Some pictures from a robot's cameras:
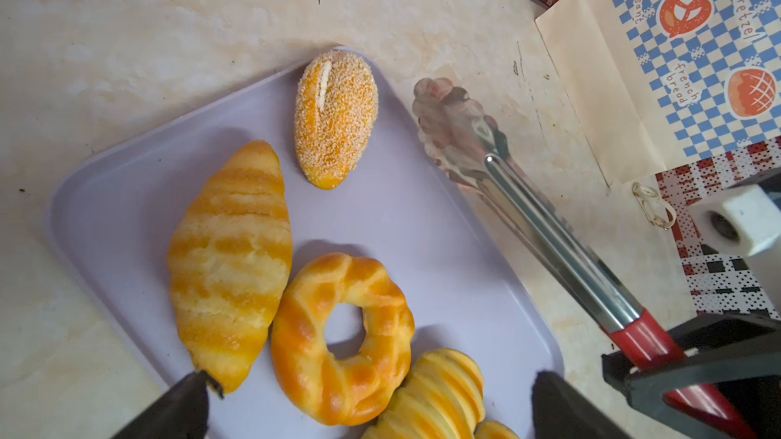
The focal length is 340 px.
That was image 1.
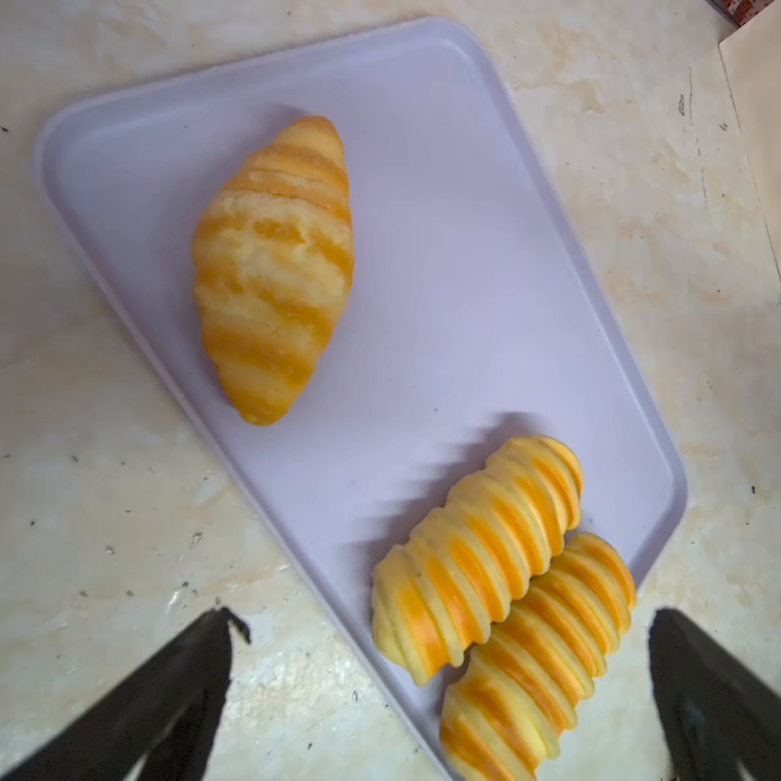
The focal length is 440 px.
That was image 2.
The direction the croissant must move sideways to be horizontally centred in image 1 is right.
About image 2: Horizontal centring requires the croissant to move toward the right.
